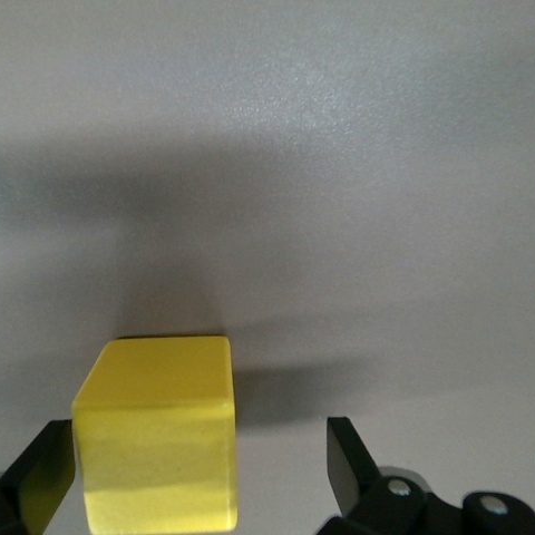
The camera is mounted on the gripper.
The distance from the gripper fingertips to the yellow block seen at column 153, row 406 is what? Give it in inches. Around 1.7 in, I'd say.
